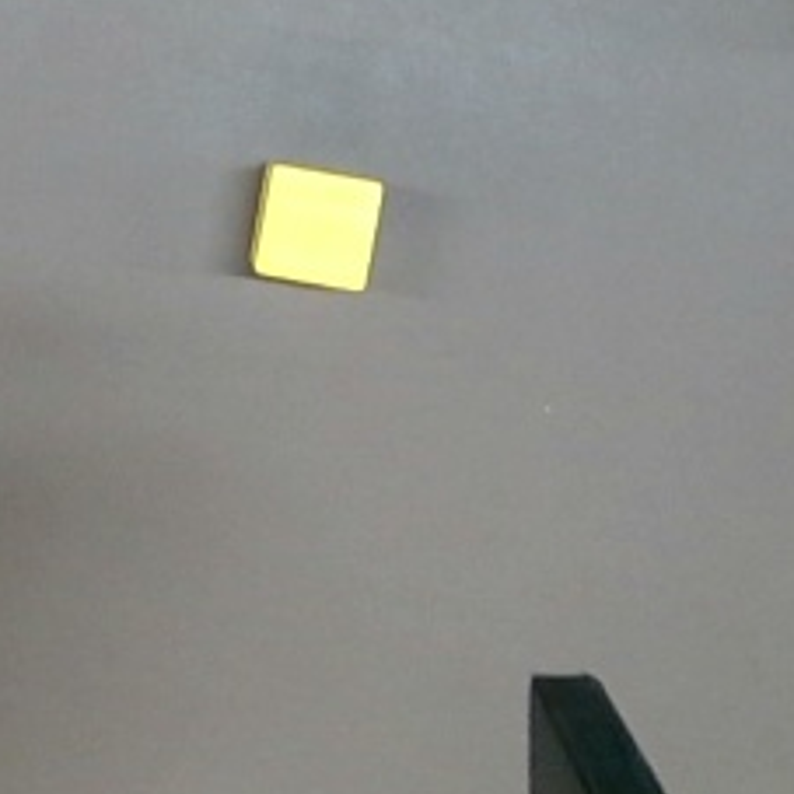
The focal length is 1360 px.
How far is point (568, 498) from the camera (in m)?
0.65
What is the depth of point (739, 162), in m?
0.64
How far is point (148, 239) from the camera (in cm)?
64.0
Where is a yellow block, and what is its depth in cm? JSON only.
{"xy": [320, 215], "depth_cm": 59.3}
